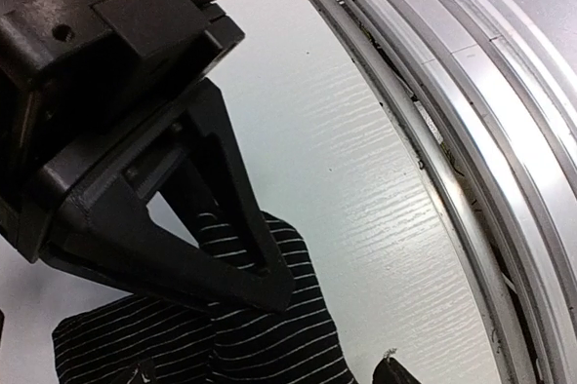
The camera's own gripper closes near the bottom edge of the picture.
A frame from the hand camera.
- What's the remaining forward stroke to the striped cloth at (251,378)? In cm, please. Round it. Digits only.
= 1
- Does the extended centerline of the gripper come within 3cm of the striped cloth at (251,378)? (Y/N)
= Y
